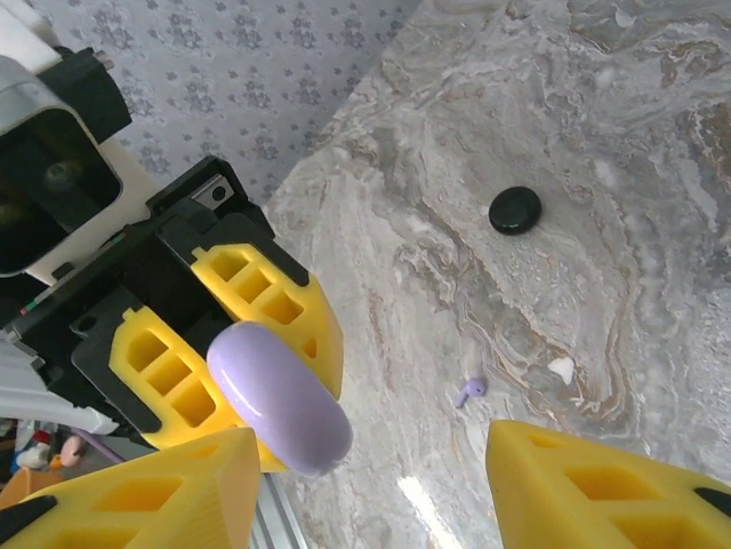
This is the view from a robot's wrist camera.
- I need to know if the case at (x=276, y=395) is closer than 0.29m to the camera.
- yes
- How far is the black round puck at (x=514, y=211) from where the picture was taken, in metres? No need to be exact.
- about 0.42m
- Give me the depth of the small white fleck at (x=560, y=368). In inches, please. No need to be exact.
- about 14in
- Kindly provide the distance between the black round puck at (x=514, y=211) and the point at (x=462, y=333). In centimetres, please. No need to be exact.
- about 12cm
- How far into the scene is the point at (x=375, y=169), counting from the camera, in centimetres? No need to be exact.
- about 60cm
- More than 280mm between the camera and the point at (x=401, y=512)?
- yes
